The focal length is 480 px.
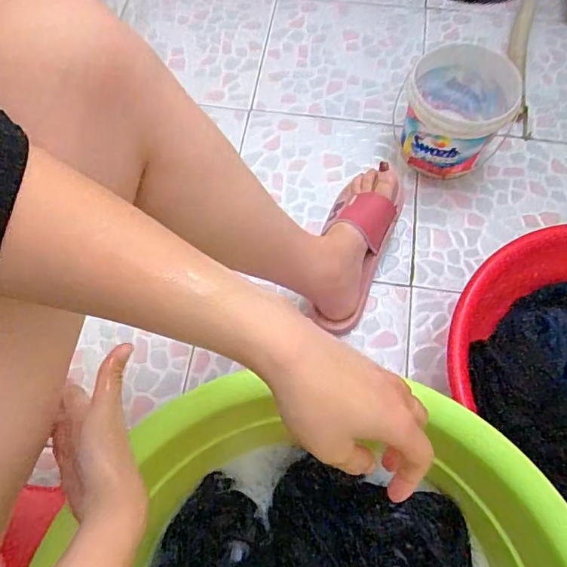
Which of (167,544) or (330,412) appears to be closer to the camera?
(330,412)

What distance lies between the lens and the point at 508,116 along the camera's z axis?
2.104ft

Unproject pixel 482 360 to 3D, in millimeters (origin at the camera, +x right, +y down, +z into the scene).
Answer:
(236, 91, 564)

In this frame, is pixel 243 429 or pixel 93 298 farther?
pixel 243 429

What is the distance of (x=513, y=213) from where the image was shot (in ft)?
2.42

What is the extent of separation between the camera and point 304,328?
261 millimetres

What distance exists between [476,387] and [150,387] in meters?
0.42

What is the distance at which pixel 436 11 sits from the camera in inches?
35.28

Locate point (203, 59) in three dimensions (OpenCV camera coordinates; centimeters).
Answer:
(-14.7, -40.9, 87.2)

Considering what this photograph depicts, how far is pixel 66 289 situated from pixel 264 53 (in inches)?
30.24

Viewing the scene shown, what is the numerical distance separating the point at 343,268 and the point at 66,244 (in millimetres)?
426

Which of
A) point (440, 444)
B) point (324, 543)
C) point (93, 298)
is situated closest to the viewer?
point (93, 298)

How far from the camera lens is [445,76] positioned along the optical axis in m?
0.73

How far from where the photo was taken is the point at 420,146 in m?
0.71

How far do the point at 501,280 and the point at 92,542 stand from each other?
0.49 meters

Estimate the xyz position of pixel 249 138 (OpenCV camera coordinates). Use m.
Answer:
(-0.057, -0.246, 0.809)

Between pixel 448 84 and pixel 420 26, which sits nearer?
pixel 448 84

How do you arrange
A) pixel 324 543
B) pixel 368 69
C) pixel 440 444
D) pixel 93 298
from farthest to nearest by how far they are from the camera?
1. pixel 368 69
2. pixel 324 543
3. pixel 440 444
4. pixel 93 298

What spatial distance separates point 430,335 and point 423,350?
0.02 metres

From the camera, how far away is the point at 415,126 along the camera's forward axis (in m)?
0.70

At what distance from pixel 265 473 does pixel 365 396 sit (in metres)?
0.32

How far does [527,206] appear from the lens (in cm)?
74.0

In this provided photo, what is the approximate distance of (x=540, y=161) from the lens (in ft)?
2.52
